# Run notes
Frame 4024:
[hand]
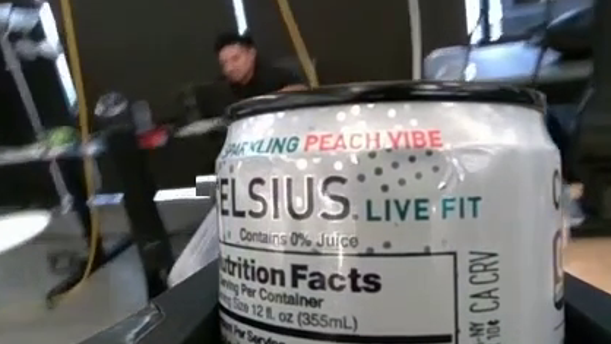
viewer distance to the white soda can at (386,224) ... 62 millimeters
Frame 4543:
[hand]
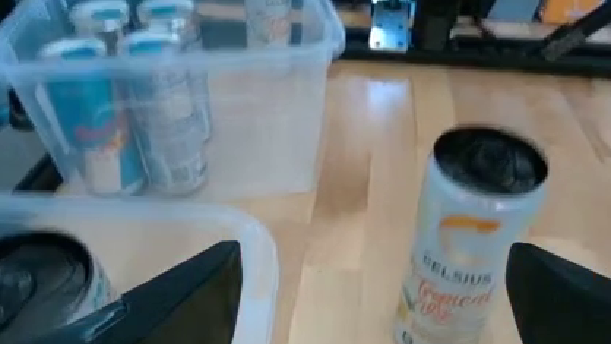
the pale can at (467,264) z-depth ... 237 millimeters
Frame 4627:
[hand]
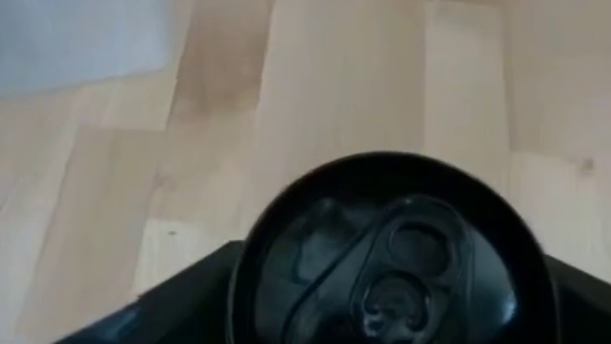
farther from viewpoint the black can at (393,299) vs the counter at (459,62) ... The counter
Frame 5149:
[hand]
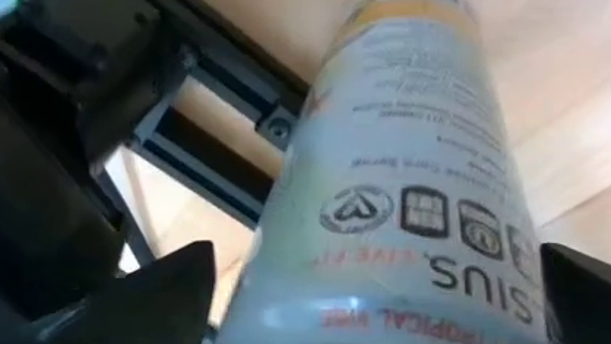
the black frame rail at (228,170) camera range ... 240 millimeters
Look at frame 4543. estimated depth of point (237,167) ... 423 millimeters
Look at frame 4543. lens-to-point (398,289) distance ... 366 millimeters
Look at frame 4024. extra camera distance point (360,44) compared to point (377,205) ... 2801 millimeters
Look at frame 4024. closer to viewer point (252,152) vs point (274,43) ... Point (252,152)
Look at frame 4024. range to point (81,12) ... 3271 millimeters
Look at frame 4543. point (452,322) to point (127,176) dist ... 292 millimeters
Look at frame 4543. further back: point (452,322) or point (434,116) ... Point (434,116)
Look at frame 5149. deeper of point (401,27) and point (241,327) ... Point (401,27)
